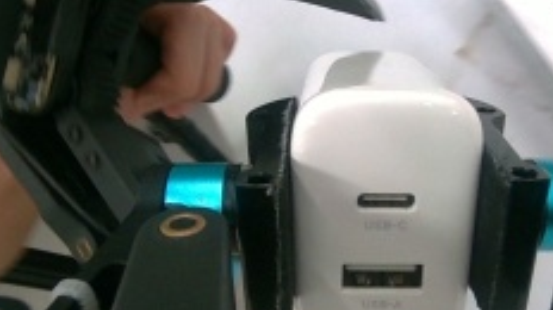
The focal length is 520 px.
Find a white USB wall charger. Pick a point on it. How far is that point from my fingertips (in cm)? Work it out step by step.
Where the fingertips would meet: at (368, 208), depth: about 11.2 cm
White USB wall charger: at (387, 139), depth: about 9.2 cm
Ahead = object depth - fingertip depth = 9.2 - 11.2 = -2.0 cm
Right of the fingertips: about 0.2 cm
Down from the fingertips: about -1.4 cm
Straight-line distance = sqrt(ahead^2 + right^2 + down^2) = sqrt((-2.0)^2 + 0.2^2 + (-1.4)^2) = 2.4 cm
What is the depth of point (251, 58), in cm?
37.8
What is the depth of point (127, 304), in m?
0.061
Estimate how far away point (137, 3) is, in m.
0.171
